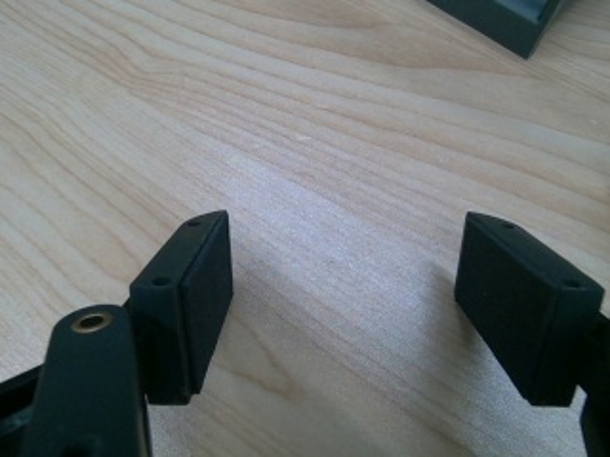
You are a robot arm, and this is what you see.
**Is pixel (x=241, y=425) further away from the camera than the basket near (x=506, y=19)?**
no

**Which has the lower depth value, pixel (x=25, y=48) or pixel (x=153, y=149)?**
pixel (x=153, y=149)

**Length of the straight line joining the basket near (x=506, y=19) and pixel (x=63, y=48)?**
16.2cm

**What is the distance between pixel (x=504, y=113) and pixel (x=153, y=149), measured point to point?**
11.5cm

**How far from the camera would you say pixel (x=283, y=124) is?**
13.4cm

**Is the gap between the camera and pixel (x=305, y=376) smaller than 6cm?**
no

